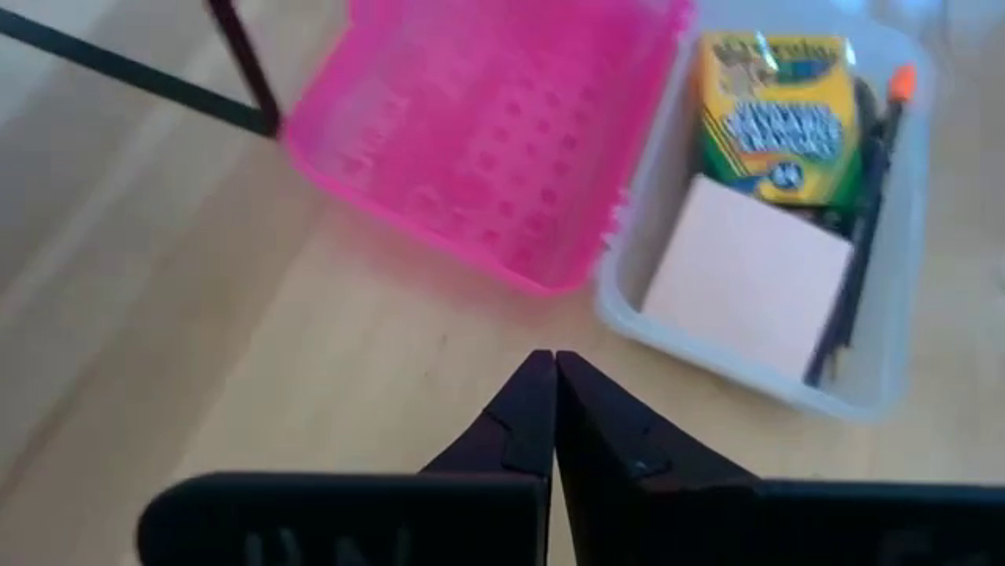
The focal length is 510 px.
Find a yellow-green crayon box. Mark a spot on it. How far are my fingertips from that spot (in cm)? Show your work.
Where the fingertips would meet: pixel (554, 377), depth ≈ 11.0 cm
Yellow-green crayon box: pixel (779, 110), depth ≈ 24.4 cm
Forward = object depth − fingertip depth = 24.4 − 11.0 = 13.4 cm
Right of the fingertips ≈ 12.2 cm
Down from the fingertips ≈ -10.5 cm
Total distance = √(forward² + right² + down²) = √(13.4² + 12.2² + (-10.5)²) = 20.9 cm
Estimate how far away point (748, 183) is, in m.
0.234
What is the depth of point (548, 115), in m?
0.260
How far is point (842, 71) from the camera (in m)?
0.250
